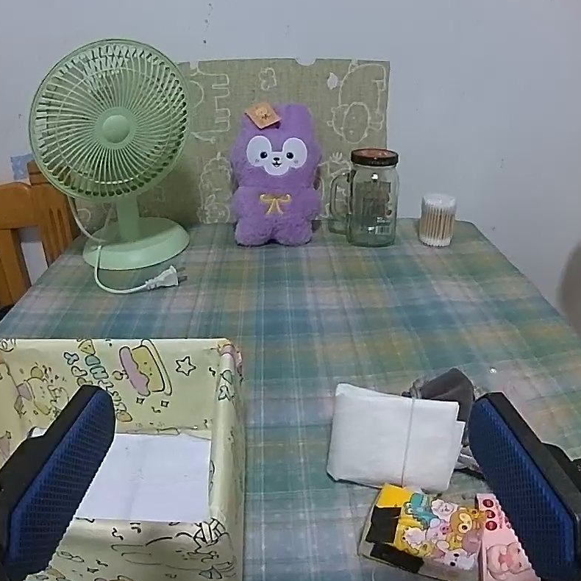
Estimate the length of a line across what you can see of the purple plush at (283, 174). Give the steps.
Physical span ≈ 12.1 cm
Edges: (235, 175), (315, 174)
Span in the image = sqrt((315 - 235)^2 + (175 - 174)^2) = 80 px
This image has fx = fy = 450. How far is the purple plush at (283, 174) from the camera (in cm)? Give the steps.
Distance = focal length * physical span / span in the image = 450 * 12.1 / 80 = 68.1 cm
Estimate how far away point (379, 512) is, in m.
0.251
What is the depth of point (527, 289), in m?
0.556
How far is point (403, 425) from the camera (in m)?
0.281
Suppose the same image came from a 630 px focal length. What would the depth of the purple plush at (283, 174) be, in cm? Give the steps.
Distance = focal length * physical span / span in the image = 630 * 12.1 / 80 = 95.3 cm
